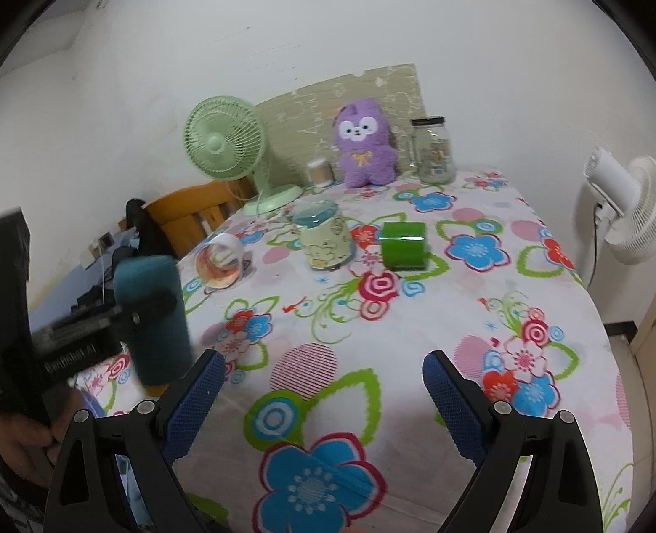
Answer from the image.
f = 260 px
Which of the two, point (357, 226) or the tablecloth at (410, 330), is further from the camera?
point (357, 226)

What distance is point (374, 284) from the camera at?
278 millimeters

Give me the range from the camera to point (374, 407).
162 millimeters

